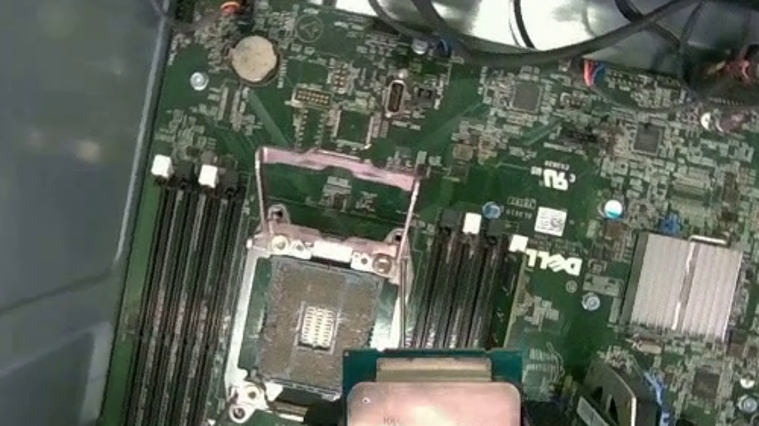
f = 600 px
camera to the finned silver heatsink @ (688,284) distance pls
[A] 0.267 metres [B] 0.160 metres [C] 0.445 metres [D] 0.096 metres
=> A
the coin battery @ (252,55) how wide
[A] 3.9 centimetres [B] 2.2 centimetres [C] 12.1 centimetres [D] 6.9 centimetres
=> B
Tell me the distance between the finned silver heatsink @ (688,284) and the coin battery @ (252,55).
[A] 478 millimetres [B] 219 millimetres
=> B
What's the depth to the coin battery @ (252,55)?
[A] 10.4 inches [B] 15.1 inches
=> A
